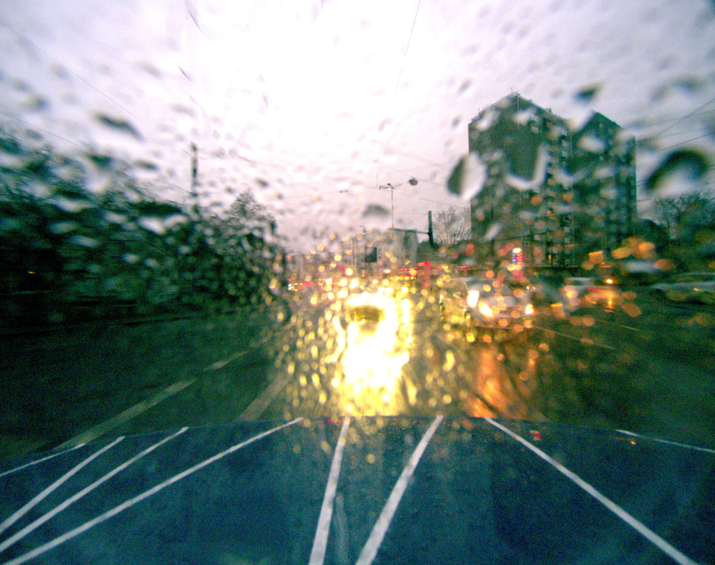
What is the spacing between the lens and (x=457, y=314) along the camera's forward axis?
29.0 feet

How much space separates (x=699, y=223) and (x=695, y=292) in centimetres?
8067

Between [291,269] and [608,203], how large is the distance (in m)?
89.7

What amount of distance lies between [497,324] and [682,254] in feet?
335

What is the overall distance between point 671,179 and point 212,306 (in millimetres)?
31326

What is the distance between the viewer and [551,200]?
223 feet

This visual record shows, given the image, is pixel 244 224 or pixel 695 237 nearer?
pixel 244 224

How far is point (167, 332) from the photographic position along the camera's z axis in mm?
9753

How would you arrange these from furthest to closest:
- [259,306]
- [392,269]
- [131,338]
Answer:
1. [392,269]
2. [259,306]
3. [131,338]

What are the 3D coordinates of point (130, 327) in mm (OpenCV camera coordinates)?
(-9750, 1923, 11343)

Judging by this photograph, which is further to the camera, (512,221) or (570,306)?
(512,221)

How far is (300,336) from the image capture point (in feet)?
27.4

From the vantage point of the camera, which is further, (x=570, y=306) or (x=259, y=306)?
(x=259, y=306)

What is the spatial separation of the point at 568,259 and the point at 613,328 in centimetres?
7679

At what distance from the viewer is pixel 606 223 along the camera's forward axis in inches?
2816

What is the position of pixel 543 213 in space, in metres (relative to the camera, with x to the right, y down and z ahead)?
(44.46, -16.52, 66.43)

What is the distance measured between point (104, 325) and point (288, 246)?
14.6 m

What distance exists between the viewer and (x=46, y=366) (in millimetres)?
5772

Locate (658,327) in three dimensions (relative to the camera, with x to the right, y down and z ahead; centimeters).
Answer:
(973, 144, 916)

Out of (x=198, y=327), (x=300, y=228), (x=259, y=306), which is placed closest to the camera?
(x=198, y=327)

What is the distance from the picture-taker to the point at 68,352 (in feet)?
23.0

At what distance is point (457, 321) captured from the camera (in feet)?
28.5

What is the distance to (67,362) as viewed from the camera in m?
5.92
